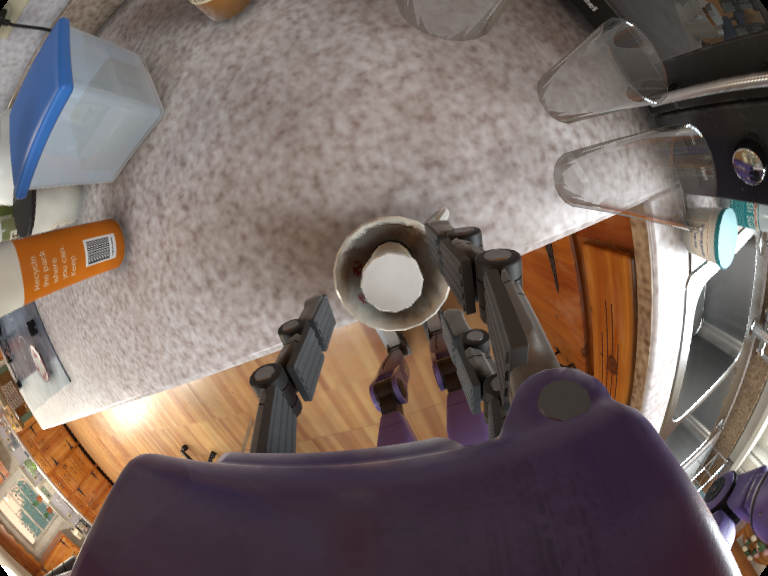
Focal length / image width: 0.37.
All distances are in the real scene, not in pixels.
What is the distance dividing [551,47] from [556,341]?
74.0 cm

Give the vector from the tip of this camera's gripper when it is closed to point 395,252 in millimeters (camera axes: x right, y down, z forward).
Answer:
(8, -36, 38)

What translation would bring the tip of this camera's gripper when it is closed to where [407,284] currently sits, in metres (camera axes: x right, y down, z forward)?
(0.016, -0.016, 0.041)

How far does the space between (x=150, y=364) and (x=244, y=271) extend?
0.790 ft

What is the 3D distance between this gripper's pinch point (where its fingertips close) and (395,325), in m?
0.07

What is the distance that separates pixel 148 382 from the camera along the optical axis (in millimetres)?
319

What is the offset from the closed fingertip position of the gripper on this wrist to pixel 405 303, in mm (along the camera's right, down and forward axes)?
(15, -3, 45)

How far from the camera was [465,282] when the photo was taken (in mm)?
90

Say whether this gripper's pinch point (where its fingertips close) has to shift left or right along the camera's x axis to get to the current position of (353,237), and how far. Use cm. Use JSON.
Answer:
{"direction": "left", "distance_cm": 2.1}

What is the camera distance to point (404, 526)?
0.068 feet

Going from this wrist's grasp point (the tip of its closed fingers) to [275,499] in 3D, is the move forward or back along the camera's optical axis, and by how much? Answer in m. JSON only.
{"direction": "back", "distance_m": 0.121}

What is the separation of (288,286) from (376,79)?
8.46 inches

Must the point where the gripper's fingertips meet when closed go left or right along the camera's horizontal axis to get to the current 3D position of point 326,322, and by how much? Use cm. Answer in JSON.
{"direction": "left", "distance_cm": 3.1}

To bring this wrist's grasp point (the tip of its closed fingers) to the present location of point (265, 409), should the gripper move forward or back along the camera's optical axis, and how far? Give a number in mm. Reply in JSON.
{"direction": "back", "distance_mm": 64}

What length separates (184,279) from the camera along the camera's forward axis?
269mm

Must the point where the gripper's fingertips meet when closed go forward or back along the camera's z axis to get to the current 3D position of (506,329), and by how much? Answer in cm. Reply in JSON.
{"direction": "back", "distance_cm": 9.6}

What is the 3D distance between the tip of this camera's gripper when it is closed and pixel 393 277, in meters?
0.04

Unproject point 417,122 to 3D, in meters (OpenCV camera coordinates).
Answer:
(0.030, -0.147, 0.223)

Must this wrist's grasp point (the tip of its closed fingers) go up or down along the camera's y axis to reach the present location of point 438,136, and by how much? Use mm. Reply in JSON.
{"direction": "up", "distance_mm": 148}

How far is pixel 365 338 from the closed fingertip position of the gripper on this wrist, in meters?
1.17
